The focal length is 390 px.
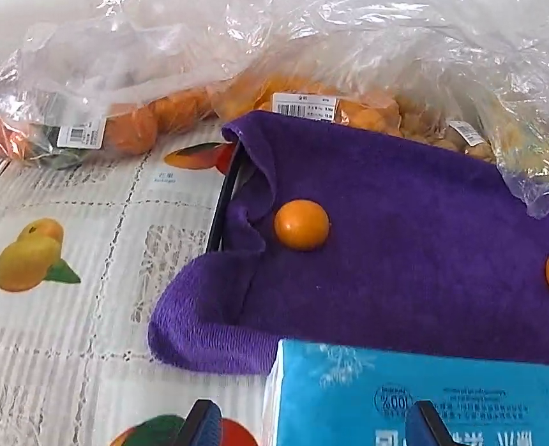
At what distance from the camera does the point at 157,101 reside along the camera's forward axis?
12.89 inches

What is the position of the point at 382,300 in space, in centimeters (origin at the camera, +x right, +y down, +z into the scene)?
(6.8, 4.8, 23.8)

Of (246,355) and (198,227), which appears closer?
(246,355)

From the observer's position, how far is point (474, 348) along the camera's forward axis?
8.63 inches

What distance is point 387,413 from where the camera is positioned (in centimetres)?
13.2

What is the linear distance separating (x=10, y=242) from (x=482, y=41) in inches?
12.66

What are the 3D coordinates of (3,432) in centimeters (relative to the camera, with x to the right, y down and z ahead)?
(-15.5, 10.2, 15.5)

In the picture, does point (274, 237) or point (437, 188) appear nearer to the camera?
point (274, 237)

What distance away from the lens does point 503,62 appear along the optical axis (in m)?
0.25

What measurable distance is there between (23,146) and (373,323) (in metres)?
0.31

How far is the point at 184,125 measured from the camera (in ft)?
1.12

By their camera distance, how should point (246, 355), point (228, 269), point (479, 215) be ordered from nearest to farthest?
point (246, 355) → point (228, 269) → point (479, 215)

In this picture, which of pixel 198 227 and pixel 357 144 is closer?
pixel 198 227

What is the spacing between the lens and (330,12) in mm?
193

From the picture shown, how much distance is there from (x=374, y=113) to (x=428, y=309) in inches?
6.95

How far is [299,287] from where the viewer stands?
237 millimetres

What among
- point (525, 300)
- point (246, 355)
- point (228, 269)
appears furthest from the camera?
point (525, 300)

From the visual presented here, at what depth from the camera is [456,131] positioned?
0.34 m

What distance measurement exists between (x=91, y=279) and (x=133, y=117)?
139mm

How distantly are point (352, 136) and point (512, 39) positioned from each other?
7.06 inches

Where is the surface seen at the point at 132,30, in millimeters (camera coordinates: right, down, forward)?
(-90, -125, 216)

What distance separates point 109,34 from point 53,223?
0.14 metres

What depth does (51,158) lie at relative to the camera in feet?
0.95
